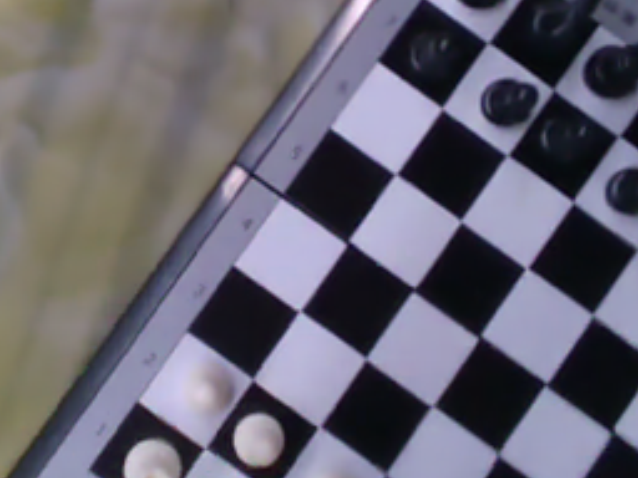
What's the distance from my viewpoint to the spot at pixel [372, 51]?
31.1 centimetres.
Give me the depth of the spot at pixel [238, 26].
32.2 centimetres.
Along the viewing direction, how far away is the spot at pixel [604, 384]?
32.1 centimetres.
